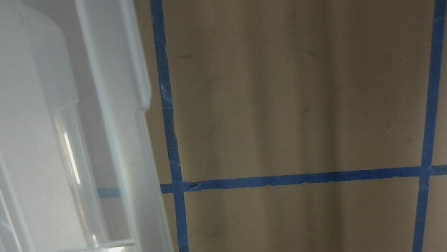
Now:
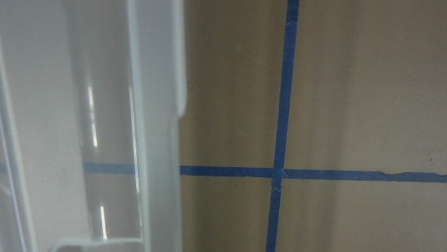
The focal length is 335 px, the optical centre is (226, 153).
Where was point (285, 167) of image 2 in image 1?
[433, 164]
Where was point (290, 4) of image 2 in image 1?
[438, 1]
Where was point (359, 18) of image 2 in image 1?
out of view
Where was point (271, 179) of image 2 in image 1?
[418, 178]
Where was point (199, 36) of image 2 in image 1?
[347, 43]
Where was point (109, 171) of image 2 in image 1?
[258, 184]
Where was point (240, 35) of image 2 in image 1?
[388, 37]
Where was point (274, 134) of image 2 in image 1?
[421, 132]
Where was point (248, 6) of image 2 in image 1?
[396, 8]
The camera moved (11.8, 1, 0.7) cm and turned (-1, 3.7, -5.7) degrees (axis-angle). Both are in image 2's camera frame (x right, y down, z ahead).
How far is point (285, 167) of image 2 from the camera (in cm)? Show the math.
Same point in image 1: (433, 164)
Lens distortion: small
With the camera's turn undone = (433, 164) rotated by (1, -3.7, 5.7) degrees = (402, 177)
Disparity in x = 402 - 285 = 117 px
Pixels from centre = 402 - 226 = 176 px
Depth = (focal length × move right - pixels from centre × move ahead) / disparity = (335 × 11.8 - 176 × 0.7) / 117 = (3953 - 123.2) / 117 = 3829.8 / 117 = 32.7 cm
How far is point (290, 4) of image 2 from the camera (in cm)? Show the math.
Same point in image 1: (438, 1)
Lens distortion: small
With the camera's turn undone = (438, 1) rotated by (1, -3.7, 5.7) degrees = (424, 20)
Disparity in x = 424 - 290 = 134 px
Pixels from centre = 424 - 226 = 198 px
Depth = (focal length × move right - pixels from centre × move ahead) / disparity = (335 × 11.8 - 198 × 0.7) / 134 = (3953 - 138.6) / 134 = 3814.4 / 134 = 28.5 cm
